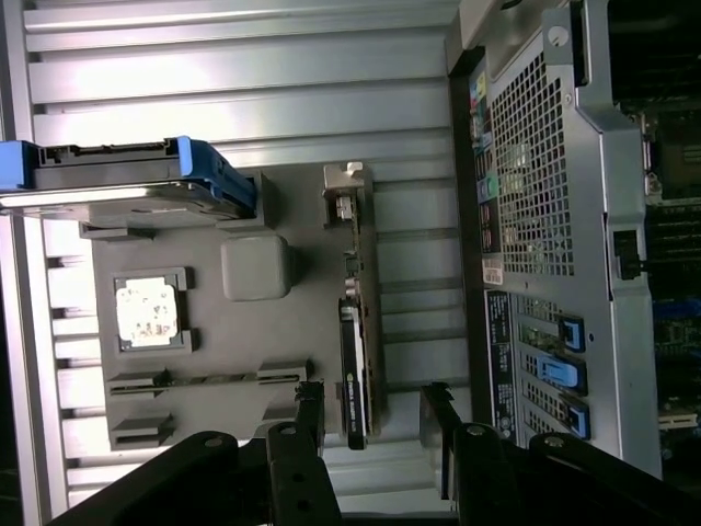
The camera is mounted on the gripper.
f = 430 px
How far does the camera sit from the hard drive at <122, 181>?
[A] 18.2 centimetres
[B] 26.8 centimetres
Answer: A
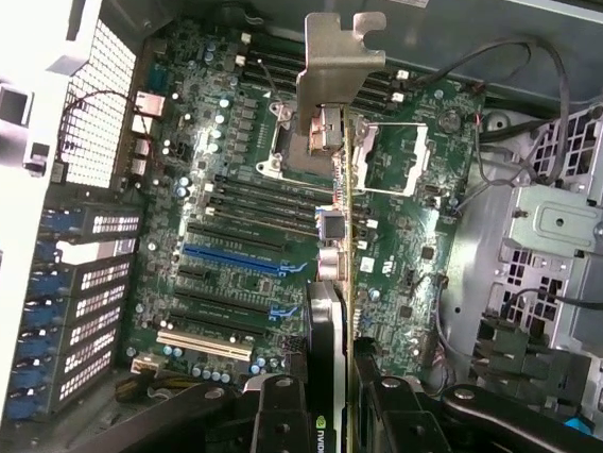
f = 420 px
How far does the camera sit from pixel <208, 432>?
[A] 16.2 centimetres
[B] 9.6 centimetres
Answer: B
